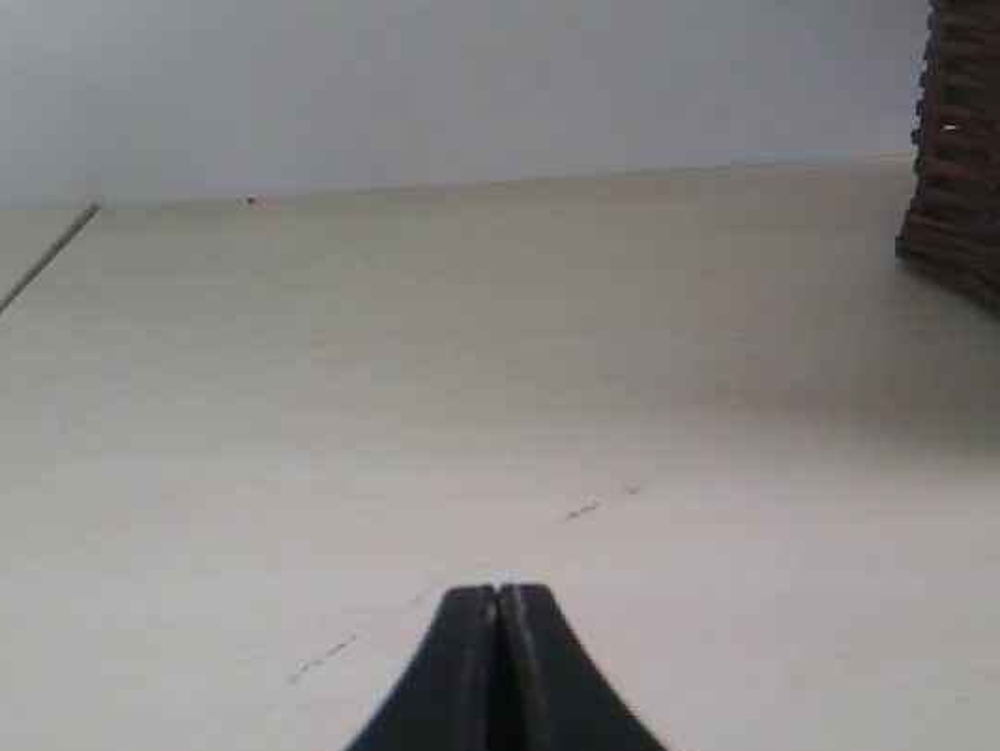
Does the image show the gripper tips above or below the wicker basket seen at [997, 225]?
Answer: In the image, the gripper tips are below the wicker basket seen at [997, 225].
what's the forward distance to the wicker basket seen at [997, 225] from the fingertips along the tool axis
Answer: Looks like 34.4 cm.
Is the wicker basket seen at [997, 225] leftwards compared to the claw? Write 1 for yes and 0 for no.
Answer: 0
